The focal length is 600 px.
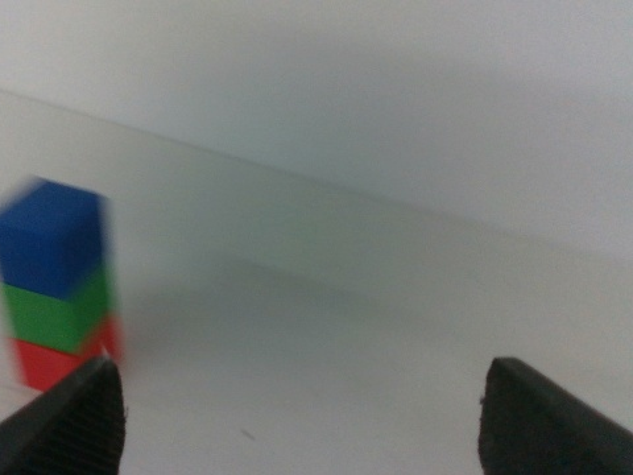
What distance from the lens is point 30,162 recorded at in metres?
0.610

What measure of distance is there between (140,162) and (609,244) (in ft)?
1.638

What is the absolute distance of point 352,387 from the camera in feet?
1.489

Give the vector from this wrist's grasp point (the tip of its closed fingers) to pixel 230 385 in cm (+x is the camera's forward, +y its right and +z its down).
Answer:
(31.6, -6.2, 7.7)

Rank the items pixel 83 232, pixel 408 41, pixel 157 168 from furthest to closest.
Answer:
pixel 157 168, pixel 408 41, pixel 83 232

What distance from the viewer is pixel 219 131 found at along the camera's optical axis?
716 mm

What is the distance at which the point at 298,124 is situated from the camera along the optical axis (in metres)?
0.672

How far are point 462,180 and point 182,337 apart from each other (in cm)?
34.9

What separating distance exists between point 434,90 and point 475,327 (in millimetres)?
236

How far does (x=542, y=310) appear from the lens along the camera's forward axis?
554 millimetres

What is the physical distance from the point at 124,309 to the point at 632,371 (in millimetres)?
414

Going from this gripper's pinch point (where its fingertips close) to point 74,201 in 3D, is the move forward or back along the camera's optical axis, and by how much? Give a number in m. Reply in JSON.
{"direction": "forward", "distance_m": 0.224}

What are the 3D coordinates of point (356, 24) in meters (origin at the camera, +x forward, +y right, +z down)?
(0.581, 0.038, -0.205)

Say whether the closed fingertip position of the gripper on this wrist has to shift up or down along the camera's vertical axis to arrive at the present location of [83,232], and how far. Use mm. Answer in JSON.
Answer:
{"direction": "up", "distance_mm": 34}

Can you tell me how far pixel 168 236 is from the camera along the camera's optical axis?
0.555 meters

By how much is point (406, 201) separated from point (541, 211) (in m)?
0.139

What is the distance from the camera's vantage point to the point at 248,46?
63.5cm

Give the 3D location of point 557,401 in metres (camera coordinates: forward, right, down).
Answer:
(0.100, 0.039, 0.026)

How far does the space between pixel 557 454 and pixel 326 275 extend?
45.9cm

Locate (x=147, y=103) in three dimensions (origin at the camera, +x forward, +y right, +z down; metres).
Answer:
(0.725, -0.209, -0.165)

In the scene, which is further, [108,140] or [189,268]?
[108,140]

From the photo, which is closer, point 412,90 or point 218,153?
point 412,90

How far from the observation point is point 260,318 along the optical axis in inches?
19.55

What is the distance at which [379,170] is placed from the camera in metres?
0.673

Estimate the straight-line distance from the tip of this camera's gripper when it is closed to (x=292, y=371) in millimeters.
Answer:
347

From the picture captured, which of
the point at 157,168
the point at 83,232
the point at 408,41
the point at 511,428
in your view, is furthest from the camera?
the point at 157,168

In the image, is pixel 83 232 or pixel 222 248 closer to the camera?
pixel 83 232
